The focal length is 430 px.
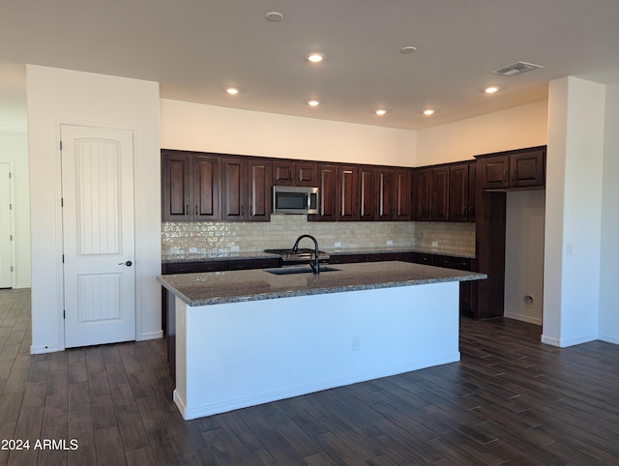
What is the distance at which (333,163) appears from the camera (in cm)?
665

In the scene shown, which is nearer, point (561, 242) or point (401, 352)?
point (401, 352)

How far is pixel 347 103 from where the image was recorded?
19.4 ft

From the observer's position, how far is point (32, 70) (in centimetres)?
445

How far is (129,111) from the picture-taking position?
4883 mm

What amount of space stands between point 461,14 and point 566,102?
2311 mm

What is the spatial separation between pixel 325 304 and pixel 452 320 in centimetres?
152

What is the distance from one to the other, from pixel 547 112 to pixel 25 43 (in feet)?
18.7

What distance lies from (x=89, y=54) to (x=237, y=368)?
328 cm

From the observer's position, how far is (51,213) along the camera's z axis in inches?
180

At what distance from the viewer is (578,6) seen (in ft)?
10.1

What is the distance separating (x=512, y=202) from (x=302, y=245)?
3.16 metres

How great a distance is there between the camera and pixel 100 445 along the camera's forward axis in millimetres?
2730

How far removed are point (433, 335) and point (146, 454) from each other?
2.77 m

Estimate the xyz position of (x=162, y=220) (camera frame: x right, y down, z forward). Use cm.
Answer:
(-189, -15, 552)

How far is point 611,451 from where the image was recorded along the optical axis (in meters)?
2.70

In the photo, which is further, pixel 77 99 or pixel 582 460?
pixel 77 99

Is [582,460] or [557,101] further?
[557,101]

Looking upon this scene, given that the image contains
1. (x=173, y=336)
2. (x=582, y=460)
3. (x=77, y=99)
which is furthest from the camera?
(x=77, y=99)

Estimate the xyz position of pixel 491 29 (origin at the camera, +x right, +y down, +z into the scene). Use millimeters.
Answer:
(1473, -1645, 3480)

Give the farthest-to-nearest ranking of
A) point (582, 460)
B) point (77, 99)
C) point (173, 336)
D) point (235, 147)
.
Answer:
point (235, 147)
point (77, 99)
point (173, 336)
point (582, 460)

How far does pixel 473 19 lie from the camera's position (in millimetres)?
3311

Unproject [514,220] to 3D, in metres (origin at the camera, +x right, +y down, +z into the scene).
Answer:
(2.97, -0.18, 6.24)
